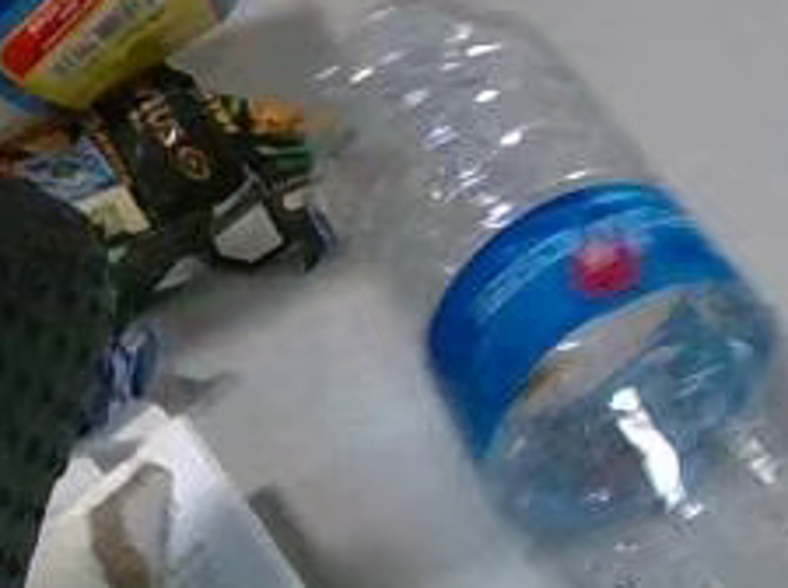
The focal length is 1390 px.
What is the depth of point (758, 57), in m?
0.33
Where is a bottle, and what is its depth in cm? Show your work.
Pixel: (639, 418)
Edges: (530, 534), (783, 340)
Apparent size = √((783 − 530)² + (534 − 340)²) = 319 px
Real size ≈ 4.8 cm
Distance from the camera = focal length × real size ÷ apparent size = 1390 × 4.8 ÷ 319 = 20.9 cm
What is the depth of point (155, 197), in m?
0.28
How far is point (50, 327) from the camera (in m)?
0.09
